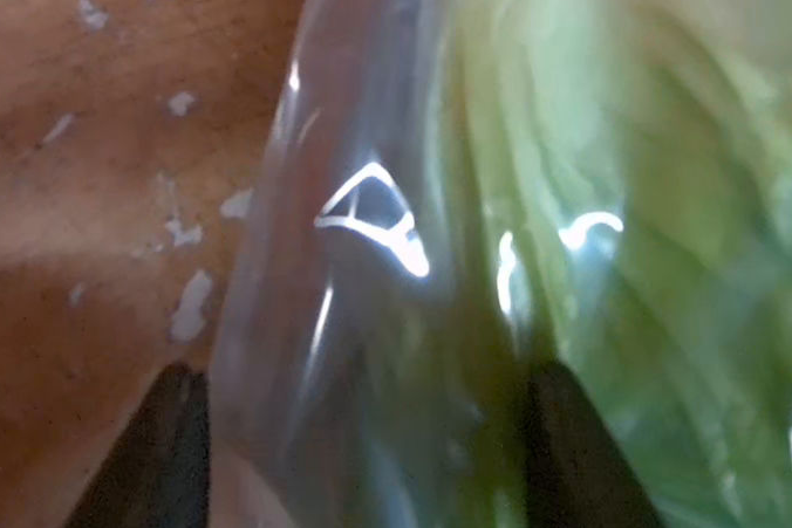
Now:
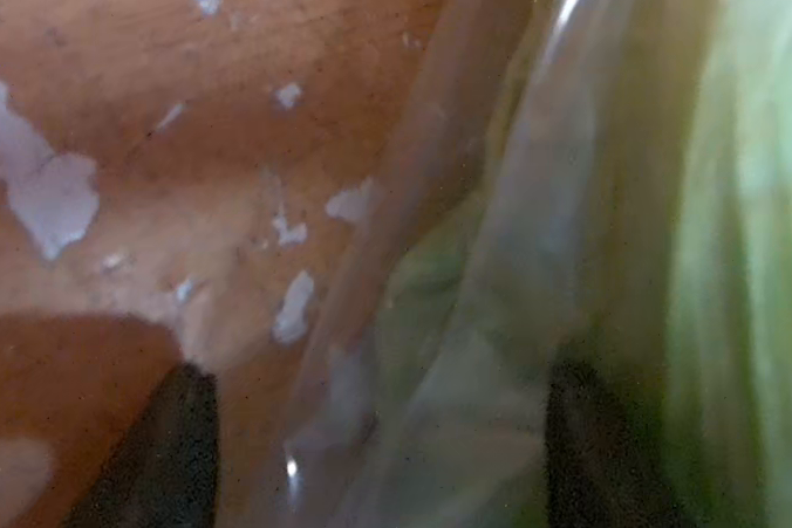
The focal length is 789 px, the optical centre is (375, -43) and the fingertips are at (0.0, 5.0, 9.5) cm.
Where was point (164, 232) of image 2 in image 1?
[56, 239]
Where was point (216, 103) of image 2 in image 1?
[106, 114]
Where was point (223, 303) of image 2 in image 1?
[118, 305]
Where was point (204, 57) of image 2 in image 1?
[92, 70]
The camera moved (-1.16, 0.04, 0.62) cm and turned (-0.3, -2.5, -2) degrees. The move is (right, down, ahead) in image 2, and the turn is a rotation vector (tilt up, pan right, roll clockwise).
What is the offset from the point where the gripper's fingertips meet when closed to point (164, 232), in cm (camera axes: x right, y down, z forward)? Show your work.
In image 1: (56, 239)
Lens distortion: small
With the camera's turn undone = (56, 239) rotated by (0.3, 2.5, 2) degrees = (87, 219)
Parallax in x = 87 - 164 = -77 px
Pixels from centre = 87 - 375 = -288 px
Depth = (focal length · move right - pixels from centre · move ahead) / parallax = (789 · (-1.16) - (-288) · 0.62) / (-77) = (-915.24 - (-178.56)) / (-77) = -736.68 / (-77) = 9.6 cm
Right of the camera ≈ -2.6 cm
Down from the camera ≈ 3.1 cm
From the fingertips = (right, down, depth) - fingertips = (-2.6, 3.1, 9.6) - (0.0, 5.0, 9.5) = (-2.6, -1.9, 0.1) cm
Would closing now pinch that exact spot? maybe
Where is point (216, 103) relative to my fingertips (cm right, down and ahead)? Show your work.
In image 1: (106, 114)
Lens distortion: small
With the camera's turn undone = (106, 114) rotated by (0.3, 2.5, 2) degrees = (139, 99)
Parallax in x = 139 - 216 = -77 px
Pixels from centre = 139 - 375 = -236 px
Depth = (focal length · move right - pixels from centre · move ahead) / parallax = (789 · (-1.16) - (-236) · 0.62) / (-77) = (-915.24 - (-146.32)) / (-77) = -768.92 / (-77) = 10.0 cm
Right of the camera = (x - centre x) · depth / focal length = (216 - 375) · 10.0 / 789 = -2.0 cm
Down from the camera = (y - centre y) · depth / focal length = (103 - (-43)) · 10.0 / 789 = 1.9 cm
From the fingertips = (right, down, depth) - fingertips = (-2.0, 1.9, 10.0) - (0.0, 5.0, 9.5) = (-2.0, -3.1, 0.5) cm
Would closing now pinch that exact spot? no
